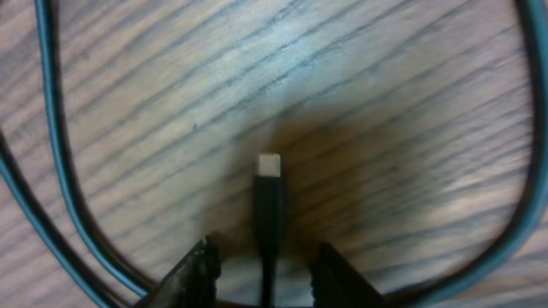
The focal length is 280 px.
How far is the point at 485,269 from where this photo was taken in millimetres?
91

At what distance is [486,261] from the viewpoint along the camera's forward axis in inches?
3.58

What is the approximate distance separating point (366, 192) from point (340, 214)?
12mm

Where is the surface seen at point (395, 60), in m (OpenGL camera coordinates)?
(0.040, 0.030, -0.089)

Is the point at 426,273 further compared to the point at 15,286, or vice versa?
the point at 15,286

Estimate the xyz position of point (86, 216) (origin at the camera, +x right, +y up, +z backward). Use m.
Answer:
(-0.072, -0.025, -0.107)

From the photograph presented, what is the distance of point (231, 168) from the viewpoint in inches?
3.89

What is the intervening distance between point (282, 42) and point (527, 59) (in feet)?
0.249

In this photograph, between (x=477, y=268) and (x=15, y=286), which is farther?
(x=15, y=286)

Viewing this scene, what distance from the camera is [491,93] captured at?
0.284 ft

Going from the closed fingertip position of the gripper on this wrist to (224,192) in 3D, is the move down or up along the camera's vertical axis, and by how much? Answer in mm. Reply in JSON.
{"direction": "up", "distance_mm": 20}

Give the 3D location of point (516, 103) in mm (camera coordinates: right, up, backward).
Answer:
(77, 16, -86)

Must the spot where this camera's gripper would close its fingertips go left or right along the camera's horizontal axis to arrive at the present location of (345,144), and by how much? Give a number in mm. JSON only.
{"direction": "right", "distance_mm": 25}

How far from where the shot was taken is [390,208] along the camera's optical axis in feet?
0.308

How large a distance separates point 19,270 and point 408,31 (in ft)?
0.570

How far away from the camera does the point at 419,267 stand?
95 millimetres

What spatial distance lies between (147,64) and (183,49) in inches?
0.57

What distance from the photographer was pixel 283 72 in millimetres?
93

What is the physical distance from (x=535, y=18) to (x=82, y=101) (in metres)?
0.151

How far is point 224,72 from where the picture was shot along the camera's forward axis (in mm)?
96

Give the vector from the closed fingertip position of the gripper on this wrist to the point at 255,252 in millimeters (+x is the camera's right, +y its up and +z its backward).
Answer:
(-6, -1, -6)

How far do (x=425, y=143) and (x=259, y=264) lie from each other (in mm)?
71

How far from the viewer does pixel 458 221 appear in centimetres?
9.2

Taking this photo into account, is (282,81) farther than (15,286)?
No

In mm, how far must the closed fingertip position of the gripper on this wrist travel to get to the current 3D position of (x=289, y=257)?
9
